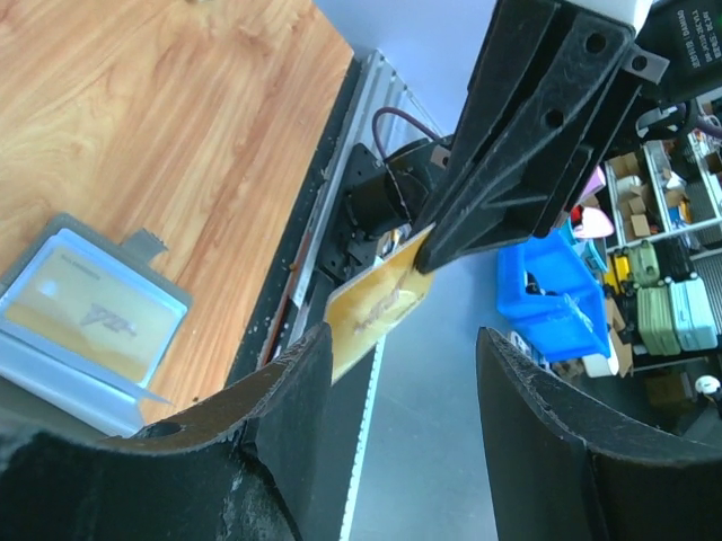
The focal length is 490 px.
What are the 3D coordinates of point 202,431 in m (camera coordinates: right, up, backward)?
(-0.022, -0.023, -0.071)

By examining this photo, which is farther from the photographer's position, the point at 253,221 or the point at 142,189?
the point at 253,221

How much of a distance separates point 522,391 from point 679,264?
4590mm

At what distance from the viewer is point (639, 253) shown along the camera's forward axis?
13.324ft

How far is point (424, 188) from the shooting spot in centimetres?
48.3

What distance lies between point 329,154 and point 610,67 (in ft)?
1.365

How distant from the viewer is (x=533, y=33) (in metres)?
0.193

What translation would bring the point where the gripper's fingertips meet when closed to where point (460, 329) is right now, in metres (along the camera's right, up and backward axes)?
(0.130, -0.065, -0.536)

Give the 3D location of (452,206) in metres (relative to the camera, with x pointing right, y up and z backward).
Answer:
(0.037, 0.025, -0.191)

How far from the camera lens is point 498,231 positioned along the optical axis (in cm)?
22.6

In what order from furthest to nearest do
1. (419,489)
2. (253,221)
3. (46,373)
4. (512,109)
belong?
(419,489), (253,221), (46,373), (512,109)

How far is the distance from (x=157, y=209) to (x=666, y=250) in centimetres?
454.6

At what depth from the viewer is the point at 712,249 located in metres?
3.999

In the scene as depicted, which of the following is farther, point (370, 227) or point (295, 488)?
point (370, 227)

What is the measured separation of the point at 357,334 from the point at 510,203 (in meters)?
0.092

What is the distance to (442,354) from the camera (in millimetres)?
630

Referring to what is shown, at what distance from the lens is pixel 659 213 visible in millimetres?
4182

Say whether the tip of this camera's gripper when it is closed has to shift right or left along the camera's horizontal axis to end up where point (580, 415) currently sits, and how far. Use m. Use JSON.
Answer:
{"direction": "right", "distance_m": 0.023}

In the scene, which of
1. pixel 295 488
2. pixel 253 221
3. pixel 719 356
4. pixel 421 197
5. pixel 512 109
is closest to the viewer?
pixel 295 488

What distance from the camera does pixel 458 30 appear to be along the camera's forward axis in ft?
2.266

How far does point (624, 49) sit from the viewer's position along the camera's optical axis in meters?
0.180

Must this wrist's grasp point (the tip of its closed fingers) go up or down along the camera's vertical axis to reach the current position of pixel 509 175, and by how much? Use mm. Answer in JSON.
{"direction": "up", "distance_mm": 60}

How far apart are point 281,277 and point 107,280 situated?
0.163 m

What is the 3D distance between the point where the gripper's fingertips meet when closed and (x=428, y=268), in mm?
50

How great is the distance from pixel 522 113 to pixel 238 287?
0.294m

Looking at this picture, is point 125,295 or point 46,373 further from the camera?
point 125,295

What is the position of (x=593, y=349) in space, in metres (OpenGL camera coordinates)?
(0.405, -0.138, -0.809)
